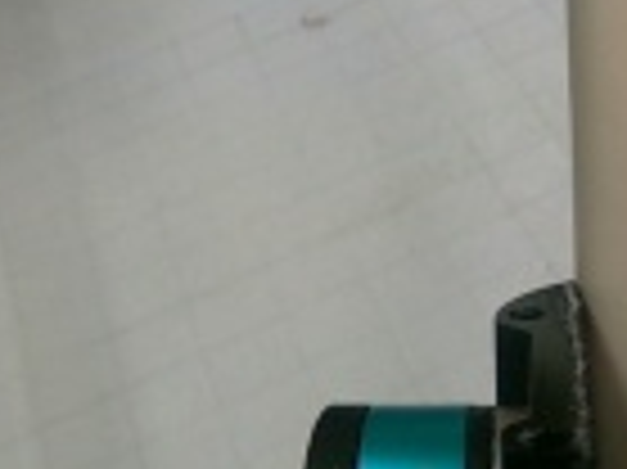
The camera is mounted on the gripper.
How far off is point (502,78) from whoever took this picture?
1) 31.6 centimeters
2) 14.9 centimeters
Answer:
1
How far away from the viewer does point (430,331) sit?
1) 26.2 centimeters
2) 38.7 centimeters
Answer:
1
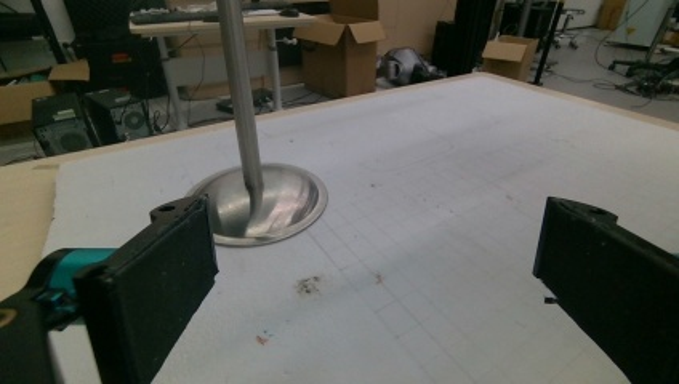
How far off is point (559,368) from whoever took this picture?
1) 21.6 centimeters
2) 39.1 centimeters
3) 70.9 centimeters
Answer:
1
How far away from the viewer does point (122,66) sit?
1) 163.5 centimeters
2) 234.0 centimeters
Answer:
2
